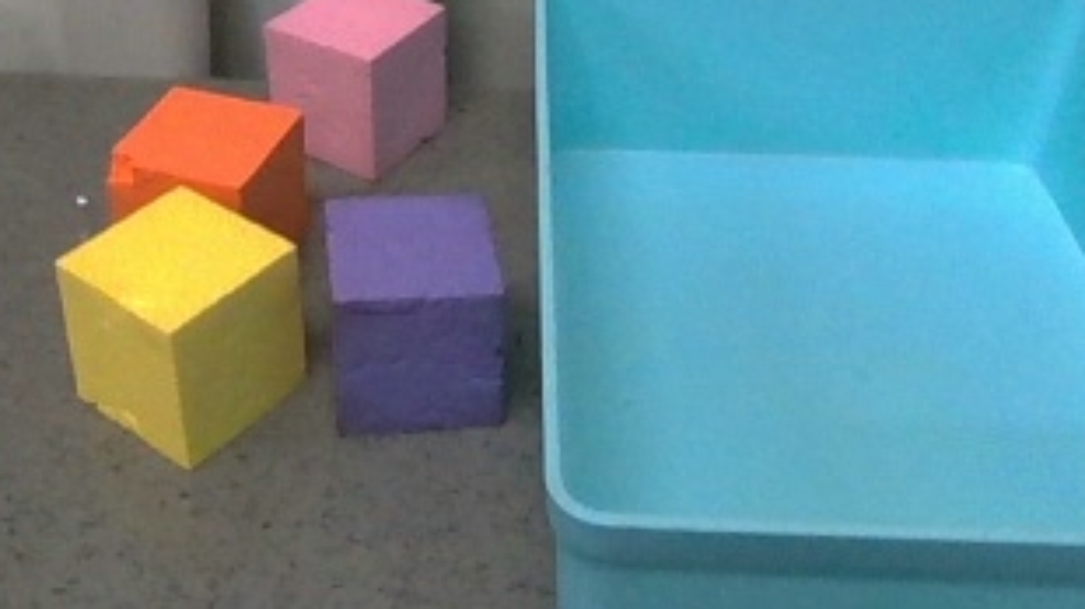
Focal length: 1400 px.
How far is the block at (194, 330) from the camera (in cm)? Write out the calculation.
Physical span ≈ 8.3 cm
Opposite edges: (118, 226), (258, 418)
Span in pixels = √((258 - 118)² + (418 - 226)²) = 238 px
Depth = focal length · physical span / span in pixels = 1400 · 8.3 / 238 = 48.8 cm
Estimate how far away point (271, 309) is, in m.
0.482
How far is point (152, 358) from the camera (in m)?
0.457
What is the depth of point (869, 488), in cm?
46.6
